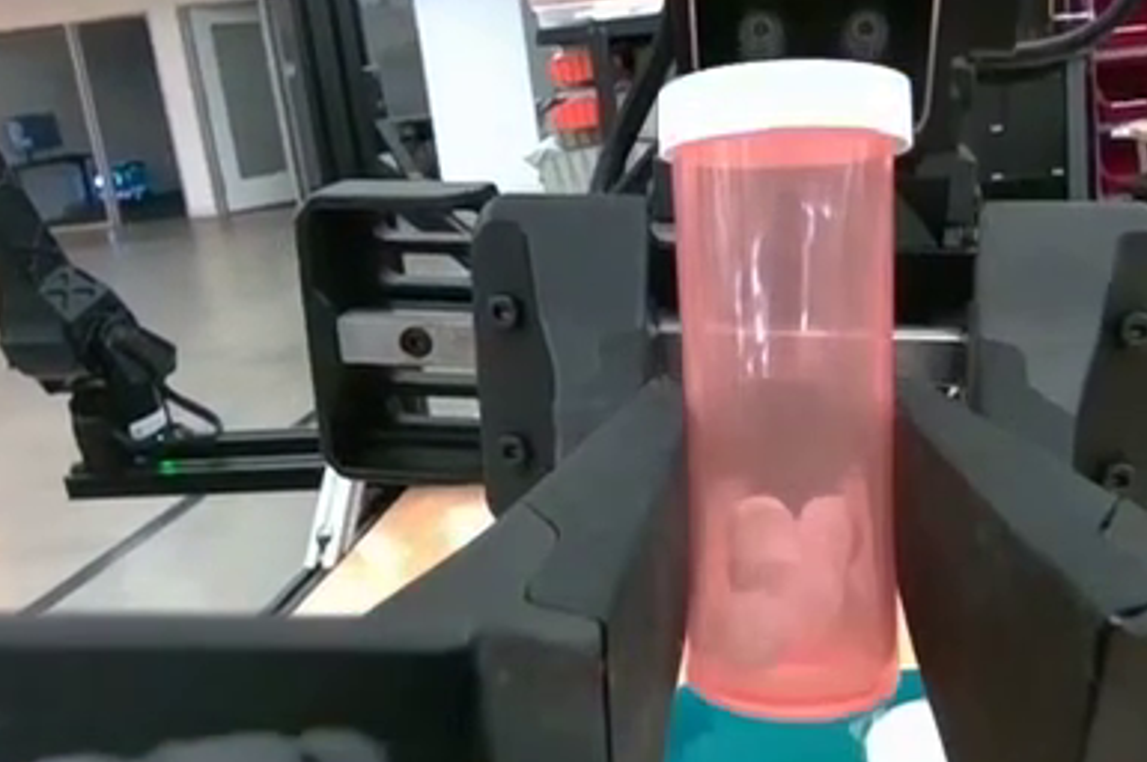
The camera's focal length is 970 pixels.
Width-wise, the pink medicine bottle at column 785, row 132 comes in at 20 mm.
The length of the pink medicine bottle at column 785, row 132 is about 63 mm.
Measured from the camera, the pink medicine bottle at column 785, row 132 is 93 mm away.
